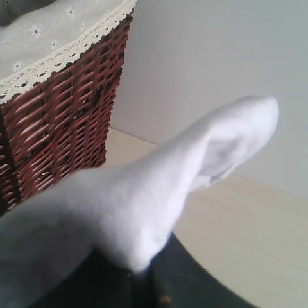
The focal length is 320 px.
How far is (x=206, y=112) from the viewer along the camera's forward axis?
616 mm

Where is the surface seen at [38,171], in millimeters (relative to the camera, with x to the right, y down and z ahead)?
(-144, 22, 389)

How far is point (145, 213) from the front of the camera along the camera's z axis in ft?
0.309

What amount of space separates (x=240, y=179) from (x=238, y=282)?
0.742 feet

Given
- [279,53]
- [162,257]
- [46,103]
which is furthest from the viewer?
[279,53]

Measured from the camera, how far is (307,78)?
50.8 centimetres

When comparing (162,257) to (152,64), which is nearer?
(162,257)

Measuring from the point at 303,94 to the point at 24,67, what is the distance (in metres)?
0.438

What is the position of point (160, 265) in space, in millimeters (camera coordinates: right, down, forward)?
(2, 27, 79)

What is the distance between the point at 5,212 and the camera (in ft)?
1.244

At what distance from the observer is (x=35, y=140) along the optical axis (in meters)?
0.350

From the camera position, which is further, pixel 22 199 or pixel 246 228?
pixel 246 228

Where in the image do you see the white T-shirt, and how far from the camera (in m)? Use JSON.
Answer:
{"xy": [119, 212], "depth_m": 0.093}

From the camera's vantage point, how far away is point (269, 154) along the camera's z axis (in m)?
0.629

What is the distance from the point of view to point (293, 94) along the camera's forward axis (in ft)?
1.749

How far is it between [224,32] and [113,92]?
0.205 metres

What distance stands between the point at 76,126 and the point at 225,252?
333 millimetres

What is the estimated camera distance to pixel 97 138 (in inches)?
21.80
